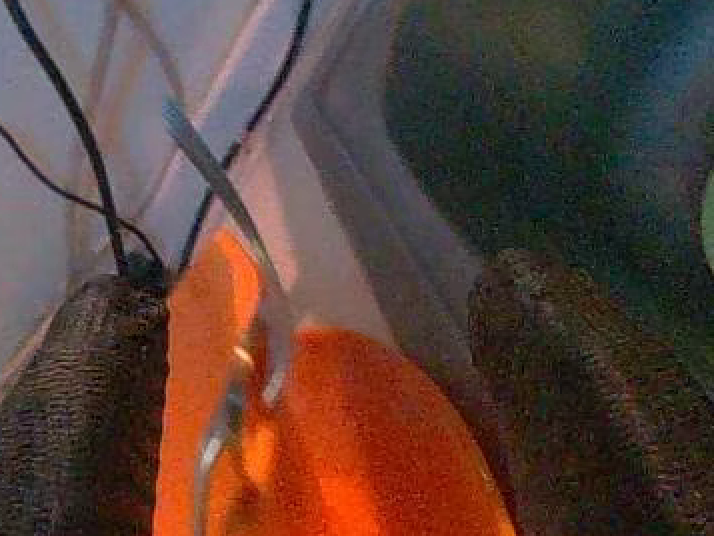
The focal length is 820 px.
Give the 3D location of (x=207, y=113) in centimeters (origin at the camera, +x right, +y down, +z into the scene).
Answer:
(-9.4, -9.6, 49.5)

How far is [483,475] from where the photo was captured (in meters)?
0.177

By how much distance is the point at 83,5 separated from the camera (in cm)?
44.3

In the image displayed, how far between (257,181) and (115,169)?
0.105m

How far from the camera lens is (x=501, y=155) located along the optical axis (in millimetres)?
362

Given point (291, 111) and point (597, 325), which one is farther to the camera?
point (291, 111)

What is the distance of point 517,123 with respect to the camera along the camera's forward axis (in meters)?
0.380

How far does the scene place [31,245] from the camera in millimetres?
501

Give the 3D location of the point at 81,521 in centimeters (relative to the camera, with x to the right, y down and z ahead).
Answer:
(-2.2, 2.0, 6.3)

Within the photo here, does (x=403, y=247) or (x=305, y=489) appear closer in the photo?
(x=305, y=489)

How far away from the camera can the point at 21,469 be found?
6.4 centimetres

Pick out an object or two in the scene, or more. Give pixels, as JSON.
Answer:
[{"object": "metal fork", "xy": [219, 433]}]

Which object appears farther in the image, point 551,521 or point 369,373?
point 369,373

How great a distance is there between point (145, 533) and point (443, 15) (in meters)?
0.347

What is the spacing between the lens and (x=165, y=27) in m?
0.464

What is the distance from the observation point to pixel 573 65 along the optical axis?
0.404 metres

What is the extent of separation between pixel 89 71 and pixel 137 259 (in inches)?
4.72
